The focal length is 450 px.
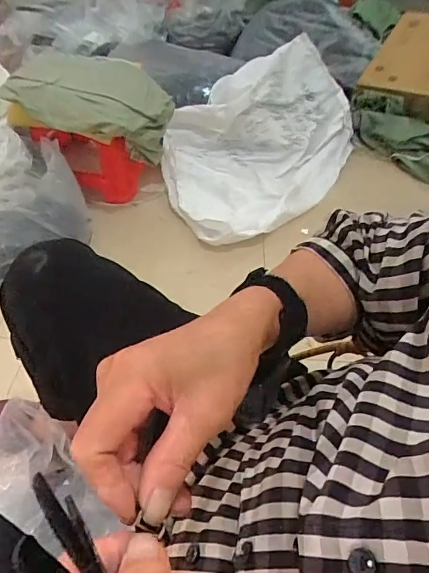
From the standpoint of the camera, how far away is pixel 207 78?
4.814ft

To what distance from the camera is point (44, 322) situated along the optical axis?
1.720 feet

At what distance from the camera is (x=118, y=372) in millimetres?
214

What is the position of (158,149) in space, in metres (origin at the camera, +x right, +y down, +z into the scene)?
(-0.153, -0.374, 1.219)

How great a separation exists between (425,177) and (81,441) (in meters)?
1.50

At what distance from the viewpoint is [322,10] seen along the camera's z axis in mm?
1468

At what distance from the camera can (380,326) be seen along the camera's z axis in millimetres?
337

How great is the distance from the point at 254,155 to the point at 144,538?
4.521 feet

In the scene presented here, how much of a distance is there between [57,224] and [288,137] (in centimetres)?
77.3

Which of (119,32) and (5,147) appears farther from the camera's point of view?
(119,32)

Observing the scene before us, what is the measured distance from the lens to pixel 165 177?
54.83 inches

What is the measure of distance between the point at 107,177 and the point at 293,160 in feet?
1.95

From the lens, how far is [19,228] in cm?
108.2

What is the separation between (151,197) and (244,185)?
0.29m

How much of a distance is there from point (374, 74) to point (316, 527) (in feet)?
5.70

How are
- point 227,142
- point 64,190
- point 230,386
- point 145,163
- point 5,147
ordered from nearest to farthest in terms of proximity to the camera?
point 230,386, point 5,147, point 64,190, point 145,163, point 227,142

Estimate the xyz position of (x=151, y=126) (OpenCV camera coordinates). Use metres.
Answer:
(-0.164, -0.414, 1.156)

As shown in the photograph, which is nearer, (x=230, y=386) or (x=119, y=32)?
(x=230, y=386)

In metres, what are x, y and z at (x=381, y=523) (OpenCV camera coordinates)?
(0.072, 0.103, 0.194)

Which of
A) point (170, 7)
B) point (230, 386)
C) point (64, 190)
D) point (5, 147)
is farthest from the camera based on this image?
point (170, 7)

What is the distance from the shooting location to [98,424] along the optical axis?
204mm

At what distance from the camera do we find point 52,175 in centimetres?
111.0

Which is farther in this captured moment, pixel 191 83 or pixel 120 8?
pixel 120 8
